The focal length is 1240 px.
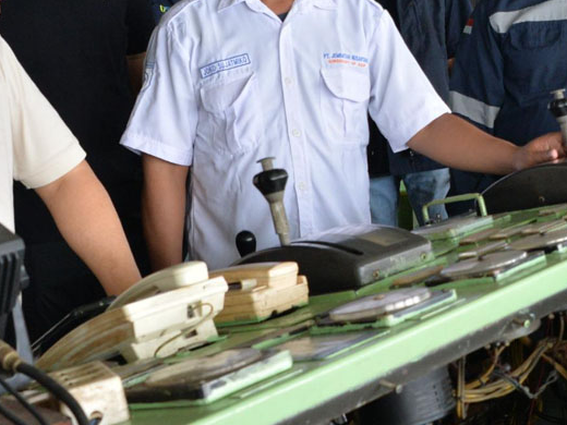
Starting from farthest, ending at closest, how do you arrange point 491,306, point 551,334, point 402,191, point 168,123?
point 402,191, point 168,123, point 551,334, point 491,306

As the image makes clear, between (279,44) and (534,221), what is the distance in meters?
0.72

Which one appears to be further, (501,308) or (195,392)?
(501,308)

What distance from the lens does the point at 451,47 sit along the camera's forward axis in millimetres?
4151

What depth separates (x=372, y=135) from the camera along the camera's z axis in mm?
3604

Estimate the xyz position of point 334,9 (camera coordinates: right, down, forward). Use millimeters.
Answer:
(107, -427, 2583)

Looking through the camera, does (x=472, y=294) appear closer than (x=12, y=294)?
No

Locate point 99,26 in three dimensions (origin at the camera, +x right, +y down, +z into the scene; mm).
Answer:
(-404, -409, 2701)

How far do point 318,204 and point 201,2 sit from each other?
485 mm

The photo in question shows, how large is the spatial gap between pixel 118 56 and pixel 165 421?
5.57 feet

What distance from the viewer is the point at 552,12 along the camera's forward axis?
321 centimetres

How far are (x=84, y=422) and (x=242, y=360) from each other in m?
0.23

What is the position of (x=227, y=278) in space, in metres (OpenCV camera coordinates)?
(-0.08, 0.09, 1.65)

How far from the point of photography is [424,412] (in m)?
1.59

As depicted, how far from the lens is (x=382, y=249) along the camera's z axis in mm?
1765

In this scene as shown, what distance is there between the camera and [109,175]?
2814mm

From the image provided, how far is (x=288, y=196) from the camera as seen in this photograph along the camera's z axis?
2532mm

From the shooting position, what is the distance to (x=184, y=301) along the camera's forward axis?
4.83 ft

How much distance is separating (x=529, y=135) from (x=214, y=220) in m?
1.03

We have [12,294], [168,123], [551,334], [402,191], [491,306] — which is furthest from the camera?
[402,191]

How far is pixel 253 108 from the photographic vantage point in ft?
8.19

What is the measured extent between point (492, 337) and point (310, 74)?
1.06m

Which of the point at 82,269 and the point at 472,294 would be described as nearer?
the point at 472,294
